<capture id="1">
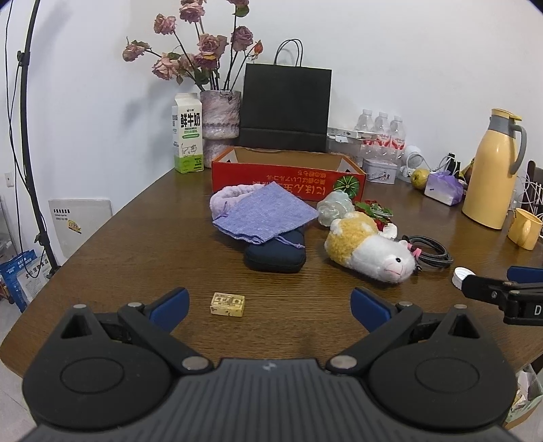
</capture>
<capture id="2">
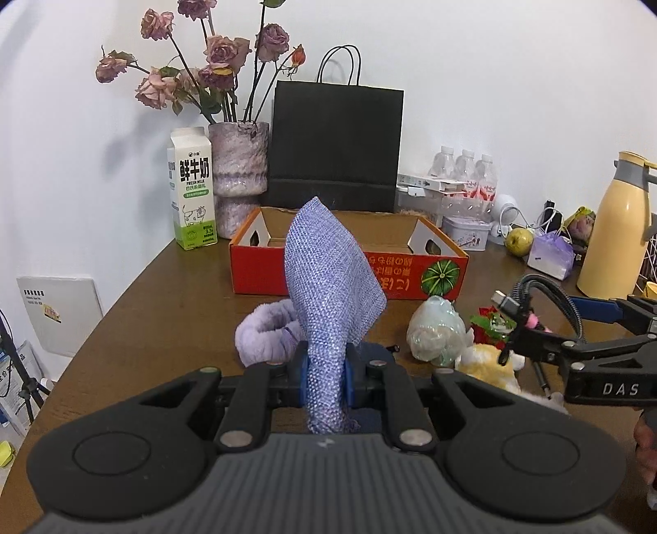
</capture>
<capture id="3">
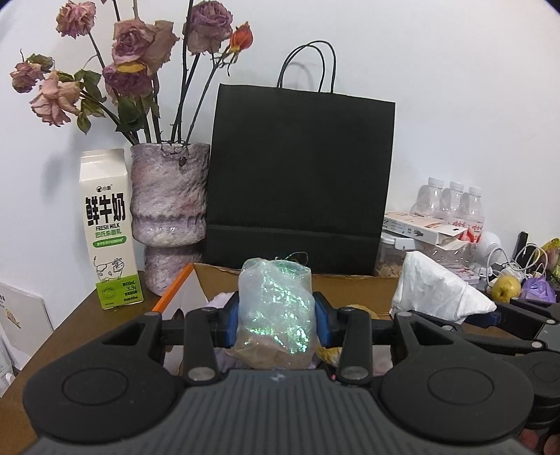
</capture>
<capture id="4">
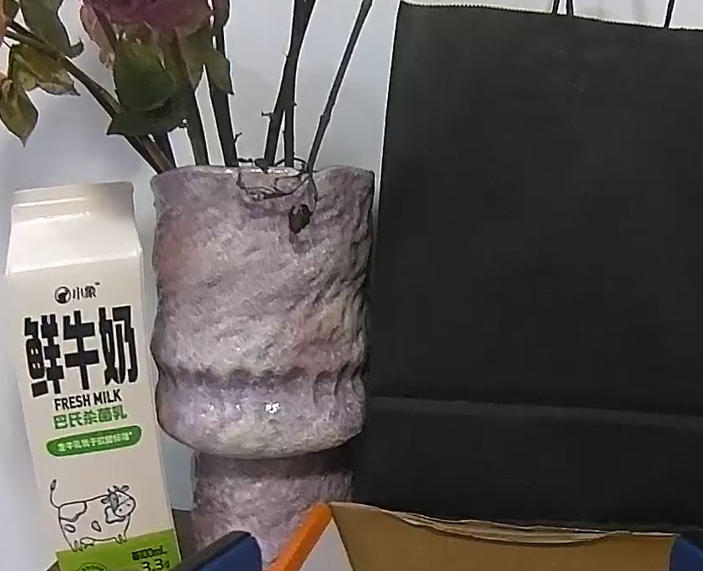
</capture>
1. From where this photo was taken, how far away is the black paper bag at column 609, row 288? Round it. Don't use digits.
twenty-nine centimetres
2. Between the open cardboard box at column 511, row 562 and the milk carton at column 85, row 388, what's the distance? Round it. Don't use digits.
twenty-three centimetres
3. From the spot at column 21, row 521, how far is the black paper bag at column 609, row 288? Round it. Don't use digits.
fifty-five centimetres
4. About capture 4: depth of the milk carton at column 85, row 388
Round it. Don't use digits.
thirty centimetres
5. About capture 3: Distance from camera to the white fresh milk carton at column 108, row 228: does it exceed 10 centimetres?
yes
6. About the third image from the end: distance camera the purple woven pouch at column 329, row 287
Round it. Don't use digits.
fifteen centimetres
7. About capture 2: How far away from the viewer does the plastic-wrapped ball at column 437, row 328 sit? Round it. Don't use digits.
twenty-eight centimetres
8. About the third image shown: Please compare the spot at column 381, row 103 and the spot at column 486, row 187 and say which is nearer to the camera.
the spot at column 381, row 103
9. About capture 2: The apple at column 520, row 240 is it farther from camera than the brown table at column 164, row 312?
yes
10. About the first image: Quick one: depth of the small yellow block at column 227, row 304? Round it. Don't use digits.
twenty-three centimetres
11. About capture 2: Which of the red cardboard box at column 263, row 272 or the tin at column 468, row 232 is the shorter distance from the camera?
the red cardboard box
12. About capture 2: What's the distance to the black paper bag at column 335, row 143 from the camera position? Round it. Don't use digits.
fifty-five centimetres
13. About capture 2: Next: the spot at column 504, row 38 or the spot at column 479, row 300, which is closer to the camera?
the spot at column 479, row 300
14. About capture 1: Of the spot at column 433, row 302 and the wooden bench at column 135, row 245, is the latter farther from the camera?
yes
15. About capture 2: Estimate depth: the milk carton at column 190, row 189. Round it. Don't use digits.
fifty-one centimetres
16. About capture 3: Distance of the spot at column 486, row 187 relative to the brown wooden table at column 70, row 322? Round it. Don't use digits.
eighty-six centimetres
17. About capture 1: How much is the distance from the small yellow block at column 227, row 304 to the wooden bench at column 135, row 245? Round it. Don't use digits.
nineteen centimetres
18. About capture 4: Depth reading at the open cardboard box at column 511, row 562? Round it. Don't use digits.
twenty-nine centimetres
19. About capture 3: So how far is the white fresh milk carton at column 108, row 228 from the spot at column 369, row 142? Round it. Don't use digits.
thirty-eight centimetres
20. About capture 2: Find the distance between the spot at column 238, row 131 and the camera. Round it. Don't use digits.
fifty-one centimetres
